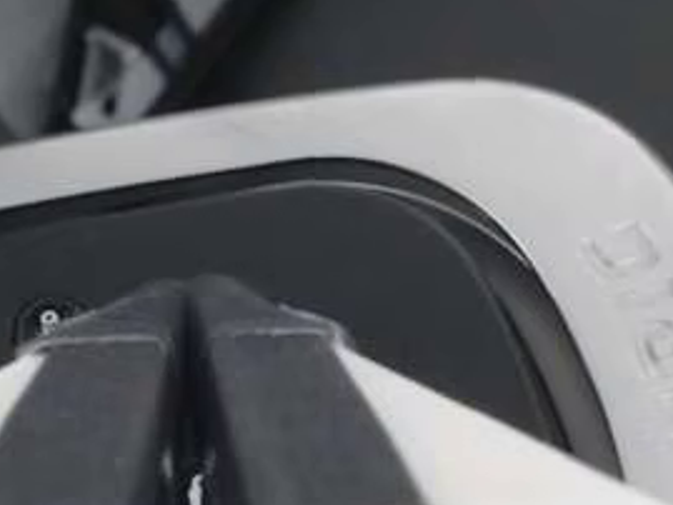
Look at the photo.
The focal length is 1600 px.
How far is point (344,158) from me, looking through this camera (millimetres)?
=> about 192 mm
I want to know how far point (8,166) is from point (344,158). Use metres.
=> about 0.041 m
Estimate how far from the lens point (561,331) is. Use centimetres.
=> about 18.5 cm
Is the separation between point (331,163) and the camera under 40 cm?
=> yes
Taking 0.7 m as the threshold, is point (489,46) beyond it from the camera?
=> no
